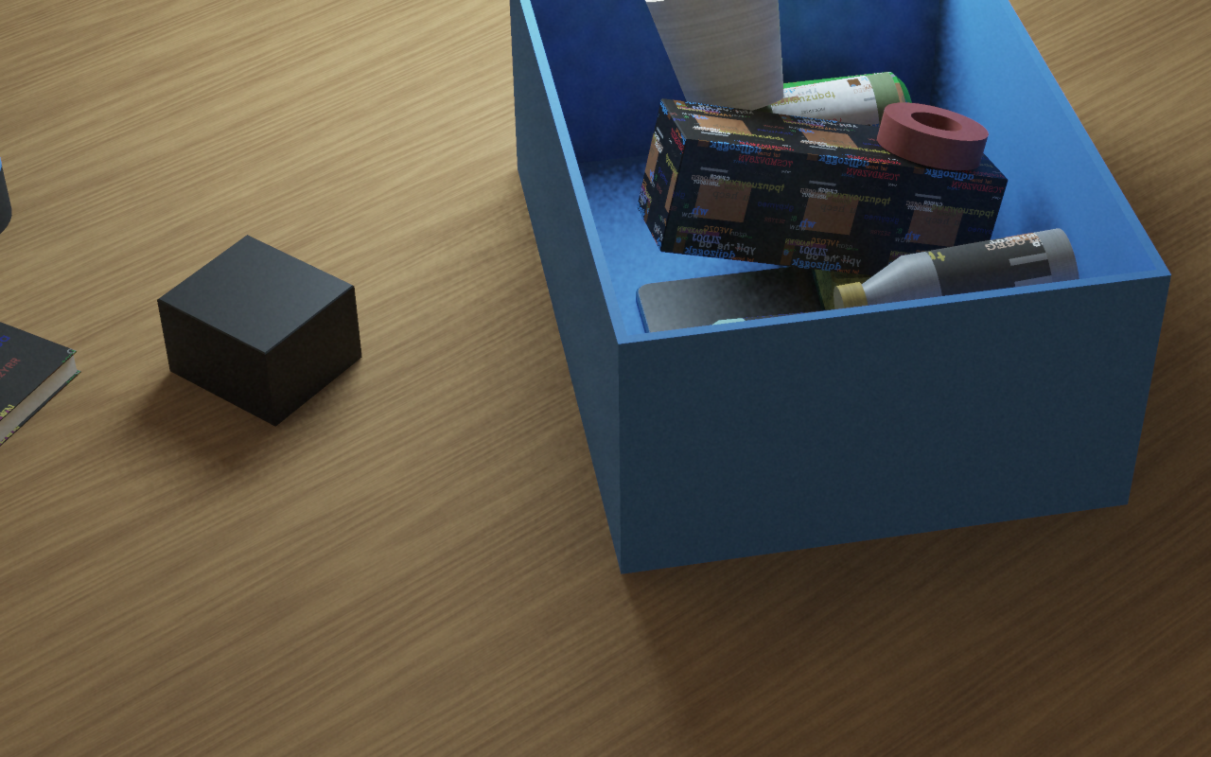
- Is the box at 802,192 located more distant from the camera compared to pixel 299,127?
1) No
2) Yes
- 1) No
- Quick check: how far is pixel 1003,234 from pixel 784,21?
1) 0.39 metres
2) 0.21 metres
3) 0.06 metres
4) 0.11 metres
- 2) 0.21 metres
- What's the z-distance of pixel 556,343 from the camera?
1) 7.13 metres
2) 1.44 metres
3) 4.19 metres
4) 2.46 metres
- 2) 1.44 metres
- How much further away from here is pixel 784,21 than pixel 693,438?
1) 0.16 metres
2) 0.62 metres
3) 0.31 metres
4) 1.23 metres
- 3) 0.31 metres
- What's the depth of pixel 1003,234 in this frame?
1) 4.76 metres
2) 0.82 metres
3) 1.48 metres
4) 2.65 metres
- 3) 1.48 metres
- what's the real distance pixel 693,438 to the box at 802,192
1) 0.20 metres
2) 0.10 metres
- 1) 0.20 metres
